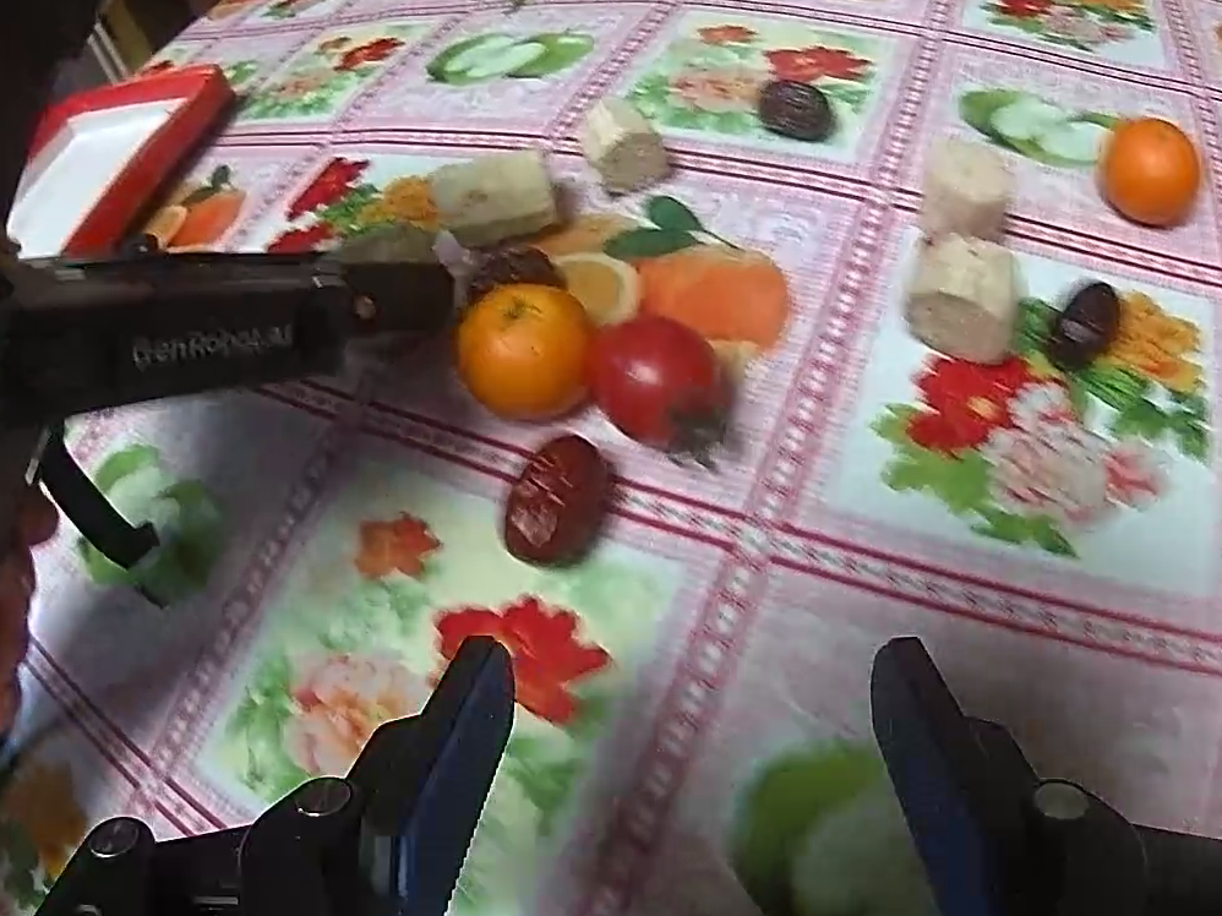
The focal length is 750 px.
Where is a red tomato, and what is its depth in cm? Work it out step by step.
Location: (661, 385)
Opposite edges: (590, 360), (728, 403)
Span in pixels = √((728 − 590)² + (403 − 360)²) = 145 px
Physical span ≈ 3.4 cm
Depth = focal length × physical span ÷ span in pixels = 750 × 3.4 ÷ 145 = 17.6 cm
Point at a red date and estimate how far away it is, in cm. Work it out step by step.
Location: (558, 500)
Opposite edges: (532, 563), (582, 438)
Span in pixels = √((582 − 532)² + (563 − 438)²) = 135 px
Physical span ≈ 3.1 cm
Depth = focal length × physical span ÷ span in pixels = 750 × 3.1 ÷ 135 = 17.2 cm
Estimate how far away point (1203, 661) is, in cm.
13.4
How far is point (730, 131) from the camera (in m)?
0.249
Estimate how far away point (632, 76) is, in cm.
27.7
